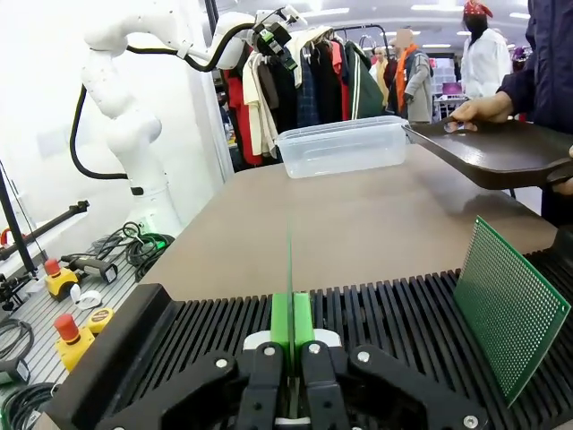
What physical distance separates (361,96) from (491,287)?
5.694ft

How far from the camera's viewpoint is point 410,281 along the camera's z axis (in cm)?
28.2

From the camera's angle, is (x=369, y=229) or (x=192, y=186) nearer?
(x=369, y=229)

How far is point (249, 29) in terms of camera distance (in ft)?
2.488

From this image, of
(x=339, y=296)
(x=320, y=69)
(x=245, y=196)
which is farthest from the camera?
(x=320, y=69)

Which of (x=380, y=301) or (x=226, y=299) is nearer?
(x=380, y=301)

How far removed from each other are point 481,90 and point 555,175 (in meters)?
2.118

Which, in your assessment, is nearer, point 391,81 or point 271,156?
point 271,156

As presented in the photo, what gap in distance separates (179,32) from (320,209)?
69.1 cm

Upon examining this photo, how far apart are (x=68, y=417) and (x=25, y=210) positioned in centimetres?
120.3

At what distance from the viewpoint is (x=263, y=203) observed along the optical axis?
65.3 cm

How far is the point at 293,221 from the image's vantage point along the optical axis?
529 mm

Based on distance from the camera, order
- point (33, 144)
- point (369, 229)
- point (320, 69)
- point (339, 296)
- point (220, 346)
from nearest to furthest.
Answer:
point (220, 346) < point (339, 296) < point (369, 229) < point (320, 69) < point (33, 144)

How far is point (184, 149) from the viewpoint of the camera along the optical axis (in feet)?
6.400

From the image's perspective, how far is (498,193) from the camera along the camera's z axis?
1.581 ft

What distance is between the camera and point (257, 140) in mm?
2029

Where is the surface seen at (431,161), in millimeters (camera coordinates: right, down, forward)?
(361, -151, 740)

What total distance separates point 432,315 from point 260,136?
6.277ft

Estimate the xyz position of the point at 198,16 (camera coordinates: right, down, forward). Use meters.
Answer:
(-0.645, -1.494, 1.953)

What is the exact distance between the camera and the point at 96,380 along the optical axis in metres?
0.190

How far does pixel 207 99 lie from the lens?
2051 mm

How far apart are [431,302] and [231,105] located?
2.063 meters

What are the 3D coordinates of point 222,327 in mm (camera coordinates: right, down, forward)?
(-56, 92, 268)
